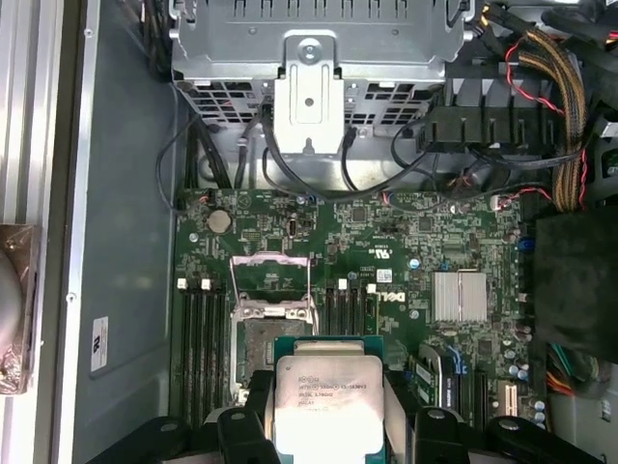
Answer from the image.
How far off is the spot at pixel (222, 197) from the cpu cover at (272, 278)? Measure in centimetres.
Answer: about 8.5 cm
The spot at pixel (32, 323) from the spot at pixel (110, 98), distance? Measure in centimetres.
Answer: about 25.9 cm
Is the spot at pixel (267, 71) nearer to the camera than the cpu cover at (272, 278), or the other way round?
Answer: the spot at pixel (267, 71)
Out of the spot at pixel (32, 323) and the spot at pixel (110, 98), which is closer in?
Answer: the spot at pixel (110, 98)
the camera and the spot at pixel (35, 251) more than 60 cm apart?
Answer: no
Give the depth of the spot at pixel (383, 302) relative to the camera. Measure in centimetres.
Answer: about 33.3 cm
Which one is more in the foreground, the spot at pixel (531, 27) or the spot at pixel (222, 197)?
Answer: the spot at pixel (531, 27)
